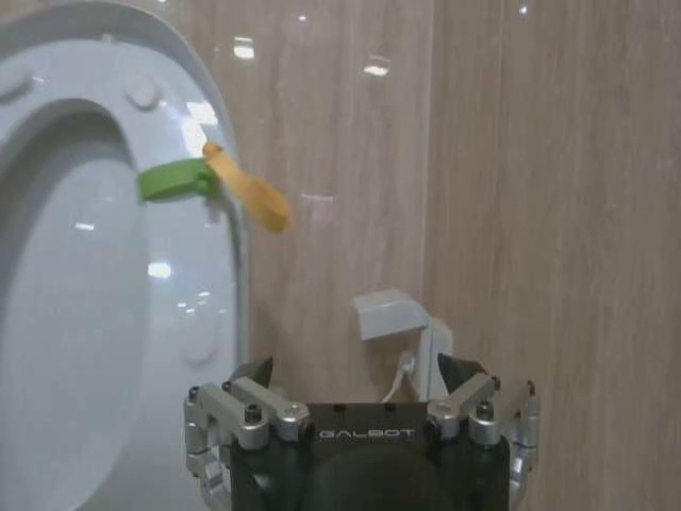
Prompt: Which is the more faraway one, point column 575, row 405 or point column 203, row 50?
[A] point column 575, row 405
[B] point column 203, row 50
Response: B

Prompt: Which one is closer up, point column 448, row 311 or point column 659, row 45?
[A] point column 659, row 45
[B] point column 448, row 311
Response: A

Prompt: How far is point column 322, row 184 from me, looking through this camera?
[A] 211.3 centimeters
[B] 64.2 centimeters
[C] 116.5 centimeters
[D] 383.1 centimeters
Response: B

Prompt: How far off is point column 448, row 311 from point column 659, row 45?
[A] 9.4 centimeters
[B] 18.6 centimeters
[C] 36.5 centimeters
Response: C

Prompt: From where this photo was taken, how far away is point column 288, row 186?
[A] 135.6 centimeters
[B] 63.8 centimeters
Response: B

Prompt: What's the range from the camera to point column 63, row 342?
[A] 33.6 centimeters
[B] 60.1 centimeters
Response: A

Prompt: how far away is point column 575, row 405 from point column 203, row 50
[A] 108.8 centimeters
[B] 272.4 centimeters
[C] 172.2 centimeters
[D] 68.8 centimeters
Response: D

